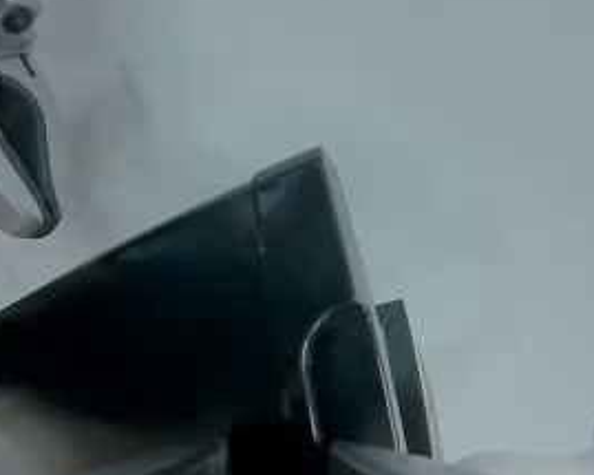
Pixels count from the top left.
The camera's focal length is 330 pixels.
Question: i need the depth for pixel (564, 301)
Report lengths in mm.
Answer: 541 mm.

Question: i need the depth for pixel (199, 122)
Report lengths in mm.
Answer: 482 mm.

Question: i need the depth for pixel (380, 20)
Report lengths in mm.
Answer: 394 mm.

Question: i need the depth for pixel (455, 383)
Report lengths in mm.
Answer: 668 mm.

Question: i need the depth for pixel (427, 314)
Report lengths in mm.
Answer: 592 mm.

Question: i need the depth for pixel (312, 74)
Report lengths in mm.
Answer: 436 mm.

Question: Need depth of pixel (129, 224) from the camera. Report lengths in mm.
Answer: 579 mm.

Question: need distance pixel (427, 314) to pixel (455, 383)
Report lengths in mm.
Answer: 225 mm.

